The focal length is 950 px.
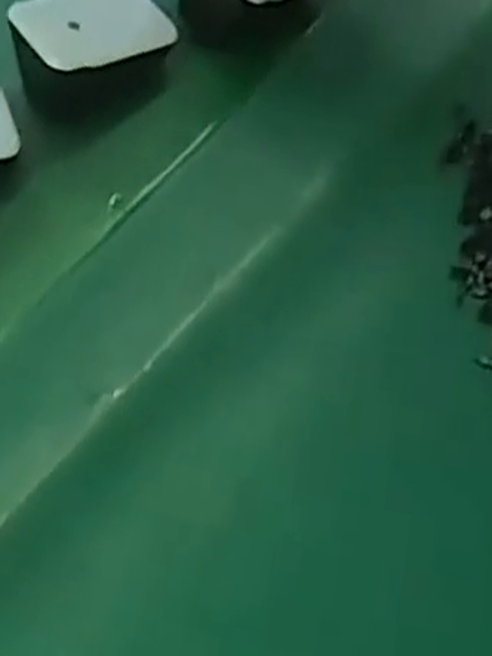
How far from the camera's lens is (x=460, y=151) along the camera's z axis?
0.426 metres

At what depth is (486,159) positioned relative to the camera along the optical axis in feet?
1.393

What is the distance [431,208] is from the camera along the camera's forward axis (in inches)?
16.35

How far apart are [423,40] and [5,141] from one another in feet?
0.783

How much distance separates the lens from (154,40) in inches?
16.41

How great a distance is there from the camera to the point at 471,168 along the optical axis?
42.3cm

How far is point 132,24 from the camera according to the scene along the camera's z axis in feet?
1.367

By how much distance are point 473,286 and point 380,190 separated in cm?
5.9

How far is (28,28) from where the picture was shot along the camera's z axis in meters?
0.382

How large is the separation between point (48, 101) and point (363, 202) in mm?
147

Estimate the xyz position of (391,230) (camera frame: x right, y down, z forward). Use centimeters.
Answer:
(6.1, -4.1, 40.8)

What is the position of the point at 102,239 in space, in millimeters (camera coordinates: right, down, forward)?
(-61, -38, 400)

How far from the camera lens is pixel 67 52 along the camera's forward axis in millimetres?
386

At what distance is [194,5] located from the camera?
0.429 meters

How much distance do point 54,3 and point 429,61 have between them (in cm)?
20.1

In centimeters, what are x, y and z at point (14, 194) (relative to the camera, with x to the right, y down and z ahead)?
(-10.0, -5.8, 40.2)
